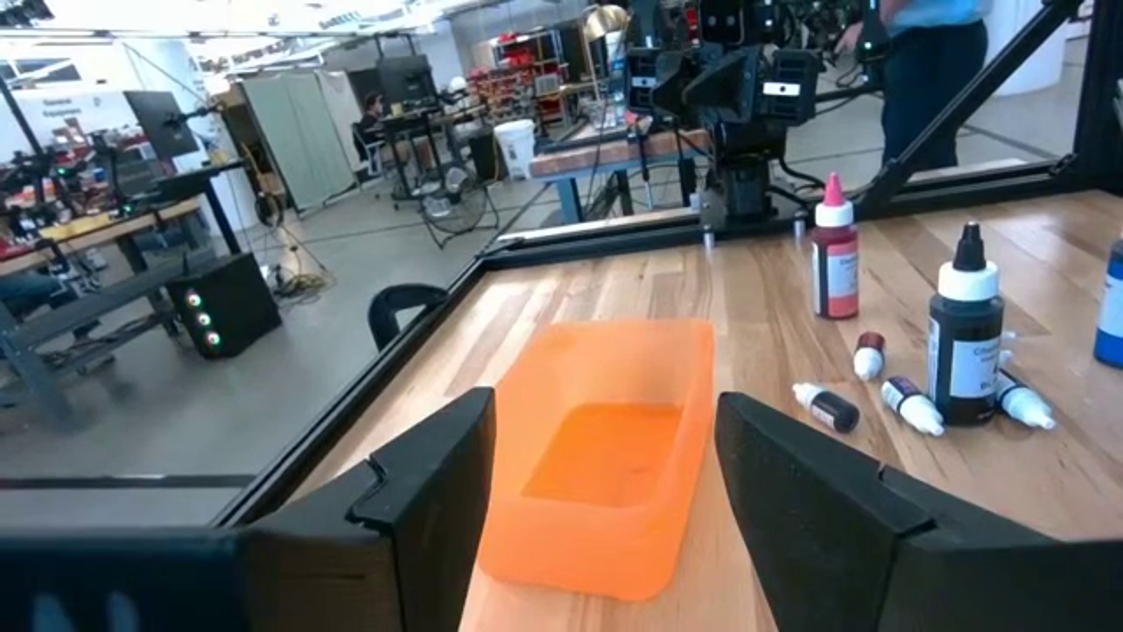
If a hook dragged the red bottle seen at (836, 234) horizontally until it reached the nearer side edge of the picture, would it move right or left?
A) left
B) right
B
Someone facing the camera is told to glance toward the red bottle seen at (836, 234). With 12 o'clock straight ahead, should they glance nearer 9 o'clock or 3 o'clock?
A) 3 o'clock
B) 9 o'clock
B
